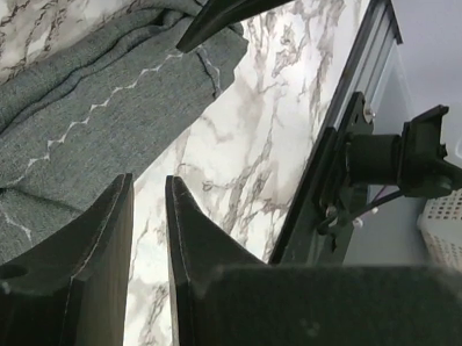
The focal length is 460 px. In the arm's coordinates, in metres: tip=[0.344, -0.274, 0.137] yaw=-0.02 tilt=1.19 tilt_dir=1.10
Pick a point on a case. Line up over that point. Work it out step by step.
Case: pixel (85, 117)
Going straight down, the gripper lands at: (19, 185)
Gap right in the picture ≈ 0.048 m
Gap up in the picture ≈ 0.038 m
Picture right, in the arm's axes = (cos(yaw), sin(yaw)) = (cos(-0.02), sin(-0.02)) = (1.000, -0.020)
Picture up, in the arm's axes = (-sin(yaw), cos(yaw)) = (0.020, 1.000)
Move = gap right × picture right + gap up × picture up = 0.048 × (1.000, -0.020) + 0.038 × (0.020, 1.000) = (0.049, 0.037) m
Goal = tip + move = (0.344, -0.274) + (0.049, 0.037) = (0.393, -0.237) m
Distance to move = √(0.049² + 0.037²) = 0.061 m
Lined up before moving (within 0.02 m)? 0.061 ≥ 0.02, so no
